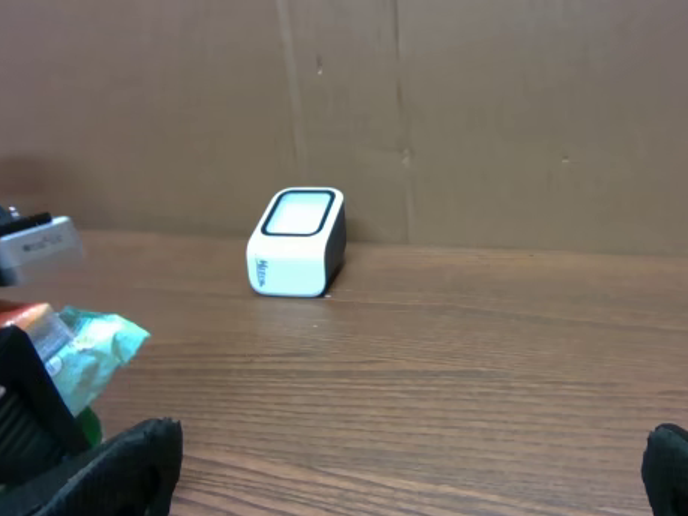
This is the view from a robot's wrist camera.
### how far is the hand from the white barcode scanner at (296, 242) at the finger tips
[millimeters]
~440 mm

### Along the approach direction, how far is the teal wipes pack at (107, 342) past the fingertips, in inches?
~5.3 in

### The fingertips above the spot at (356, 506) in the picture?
yes

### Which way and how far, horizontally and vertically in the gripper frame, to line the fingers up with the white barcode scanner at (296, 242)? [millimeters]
left: 127 mm, down: 117 mm

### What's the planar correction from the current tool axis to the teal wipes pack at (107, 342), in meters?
left: 0.157 m, down: 0.065 m

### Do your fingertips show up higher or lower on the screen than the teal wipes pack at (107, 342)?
lower

